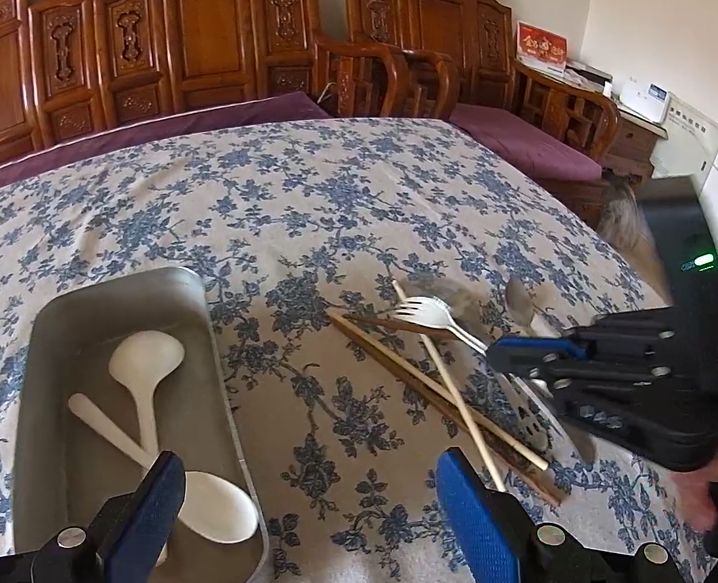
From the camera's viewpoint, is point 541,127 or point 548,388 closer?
point 548,388

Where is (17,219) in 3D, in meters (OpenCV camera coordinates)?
(-0.453, -0.121, 0.394)

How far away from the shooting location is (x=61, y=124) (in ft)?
3.047

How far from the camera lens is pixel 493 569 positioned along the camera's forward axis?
71mm

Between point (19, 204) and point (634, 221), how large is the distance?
2.052 m

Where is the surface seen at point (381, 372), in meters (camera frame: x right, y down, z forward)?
(0.016, 0.055, 0.273)

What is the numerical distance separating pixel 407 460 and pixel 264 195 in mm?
333

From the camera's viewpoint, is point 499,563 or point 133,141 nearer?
point 499,563

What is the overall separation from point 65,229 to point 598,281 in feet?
2.013

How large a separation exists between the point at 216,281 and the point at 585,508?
0.332m

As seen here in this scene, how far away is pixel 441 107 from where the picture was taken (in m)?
0.839

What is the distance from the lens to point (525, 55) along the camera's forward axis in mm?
1403

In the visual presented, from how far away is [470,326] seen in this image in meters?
0.317

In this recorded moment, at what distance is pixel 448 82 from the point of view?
0.797m

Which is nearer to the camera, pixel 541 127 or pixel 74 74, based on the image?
pixel 74 74

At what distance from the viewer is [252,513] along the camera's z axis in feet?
0.544

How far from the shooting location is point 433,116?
87.0cm
